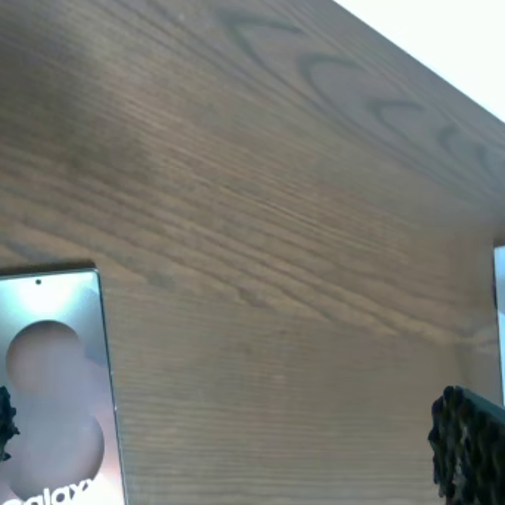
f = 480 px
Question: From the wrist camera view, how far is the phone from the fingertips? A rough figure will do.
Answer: 220 millimeters from the fingertips.

